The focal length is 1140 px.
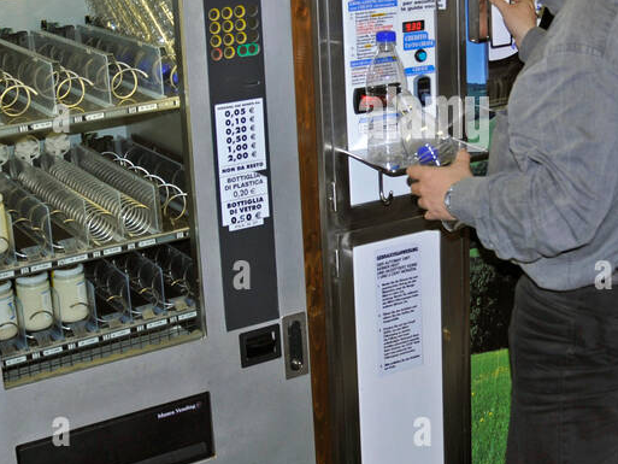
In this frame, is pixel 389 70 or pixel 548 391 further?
pixel 389 70

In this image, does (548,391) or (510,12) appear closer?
(548,391)

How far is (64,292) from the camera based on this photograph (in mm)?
3065

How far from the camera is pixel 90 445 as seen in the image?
3.03m

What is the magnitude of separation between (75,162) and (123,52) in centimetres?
36

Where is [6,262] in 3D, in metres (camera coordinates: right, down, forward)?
(-0.73, 0.07, 2.86)

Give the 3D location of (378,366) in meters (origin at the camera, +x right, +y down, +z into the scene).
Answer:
(0.22, 0.41, 3.51)

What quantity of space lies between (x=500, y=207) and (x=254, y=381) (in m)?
1.08

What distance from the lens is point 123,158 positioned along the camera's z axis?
3.23 metres

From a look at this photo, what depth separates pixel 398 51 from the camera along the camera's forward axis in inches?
130

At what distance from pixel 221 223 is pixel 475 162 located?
1.00 metres

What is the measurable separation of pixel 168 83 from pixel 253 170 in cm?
32

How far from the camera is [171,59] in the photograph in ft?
9.83

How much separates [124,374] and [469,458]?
4.26 feet

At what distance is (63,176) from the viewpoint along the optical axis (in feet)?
10.4

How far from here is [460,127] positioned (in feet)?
11.4

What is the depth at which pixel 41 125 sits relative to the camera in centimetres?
276

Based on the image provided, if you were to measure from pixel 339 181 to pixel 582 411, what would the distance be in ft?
3.59

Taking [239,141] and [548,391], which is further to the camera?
[239,141]

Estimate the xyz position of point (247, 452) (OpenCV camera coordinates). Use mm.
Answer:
(-167, 615, 3262)

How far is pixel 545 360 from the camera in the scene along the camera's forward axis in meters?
2.54
